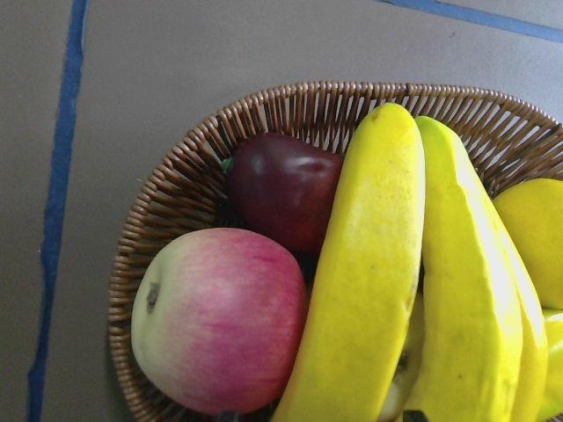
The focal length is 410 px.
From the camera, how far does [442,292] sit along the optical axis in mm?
168

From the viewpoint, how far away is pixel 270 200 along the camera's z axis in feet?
0.650

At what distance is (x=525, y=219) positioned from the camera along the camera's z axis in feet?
0.749

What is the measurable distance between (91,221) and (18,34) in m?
0.112

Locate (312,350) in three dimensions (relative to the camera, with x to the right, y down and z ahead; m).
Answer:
(0.011, 0.051, 0.146)

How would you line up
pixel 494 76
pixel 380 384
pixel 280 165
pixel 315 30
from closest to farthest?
pixel 380 384
pixel 280 165
pixel 315 30
pixel 494 76

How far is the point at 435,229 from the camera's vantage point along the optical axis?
17.8cm

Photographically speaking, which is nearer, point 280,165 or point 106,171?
point 280,165

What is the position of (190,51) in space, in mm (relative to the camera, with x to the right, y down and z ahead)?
(-56, -97, 248)

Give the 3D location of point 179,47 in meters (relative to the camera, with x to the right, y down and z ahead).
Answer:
(-0.063, -0.099, 0.247)

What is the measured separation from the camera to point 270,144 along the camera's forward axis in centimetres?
20.1

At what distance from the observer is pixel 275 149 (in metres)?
0.200

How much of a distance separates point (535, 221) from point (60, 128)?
0.271 metres

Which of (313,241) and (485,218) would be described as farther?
(313,241)

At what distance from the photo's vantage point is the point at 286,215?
199 mm

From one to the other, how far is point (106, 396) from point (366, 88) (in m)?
0.225

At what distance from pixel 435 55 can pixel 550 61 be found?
0.099 metres

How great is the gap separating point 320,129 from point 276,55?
2.39 inches

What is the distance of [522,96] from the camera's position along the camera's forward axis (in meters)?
0.301

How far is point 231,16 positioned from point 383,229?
0.581 ft

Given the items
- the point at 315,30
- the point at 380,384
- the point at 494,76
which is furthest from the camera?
the point at 494,76

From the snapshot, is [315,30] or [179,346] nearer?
[179,346]

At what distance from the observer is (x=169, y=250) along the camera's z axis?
176 mm
